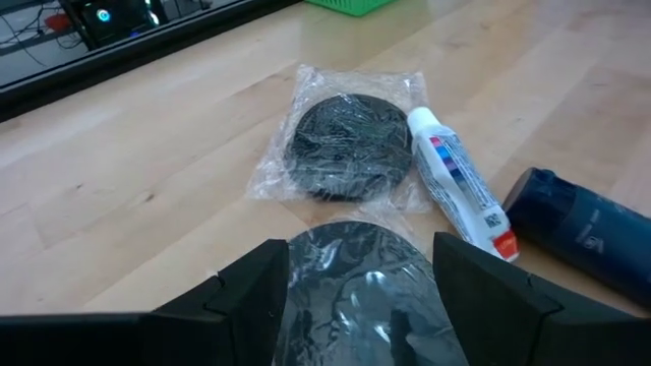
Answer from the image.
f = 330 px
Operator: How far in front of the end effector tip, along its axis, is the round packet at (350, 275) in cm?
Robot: 1.4 centimetres.
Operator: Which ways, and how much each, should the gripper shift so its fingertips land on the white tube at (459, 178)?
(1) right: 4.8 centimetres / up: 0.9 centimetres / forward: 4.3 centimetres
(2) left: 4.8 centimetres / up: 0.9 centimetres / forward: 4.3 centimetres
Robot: (1)
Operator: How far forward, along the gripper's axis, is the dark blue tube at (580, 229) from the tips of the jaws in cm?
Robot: 1.6 centimetres.
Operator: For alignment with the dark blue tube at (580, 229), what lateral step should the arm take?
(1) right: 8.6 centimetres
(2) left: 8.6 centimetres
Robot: (1)
